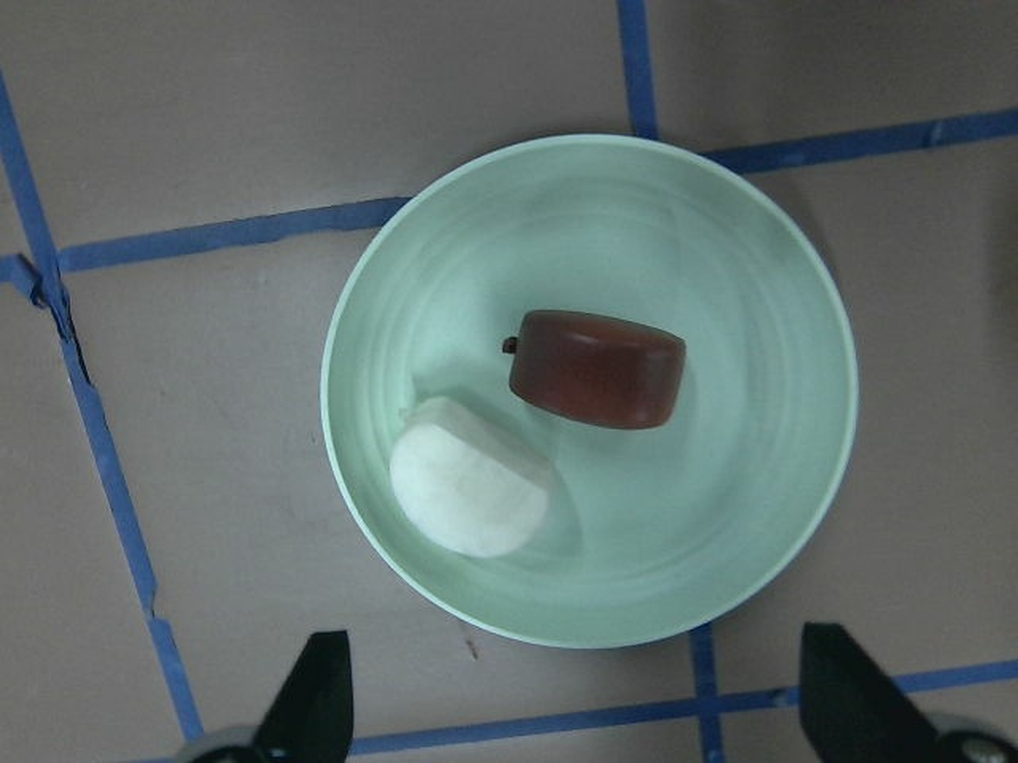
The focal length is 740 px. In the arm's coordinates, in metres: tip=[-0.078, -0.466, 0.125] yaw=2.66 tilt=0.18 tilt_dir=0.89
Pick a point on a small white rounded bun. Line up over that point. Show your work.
Small white rounded bun: at (471, 485)
Where the gripper would land: (557, 442)
Error right in the picture ≈ -0.031 m
Error up in the picture ≈ -0.010 m
Picture right, in the arm's axes = (cos(yaw), sin(yaw)) = (cos(2.66), sin(2.66)) = (-0.886, 0.463)
Picture up, in the arm's axes = (-sin(yaw), cos(yaw)) = (-0.463, -0.886)
Move = error right × picture right + error up × picture up = -0.031 × (-0.886, 0.463) + (-0.010) × (-0.463, -0.886) = (0.032, -0.005) m
Target = tip + move = (-0.078, -0.466) + (0.032, -0.005) = (-0.046, -0.471) m
Length of the move = √(0.032² + (-0.005)²) = 0.032 m
Already lined up (within 0.02 m)? 0.032 ≥ 0.02, so no
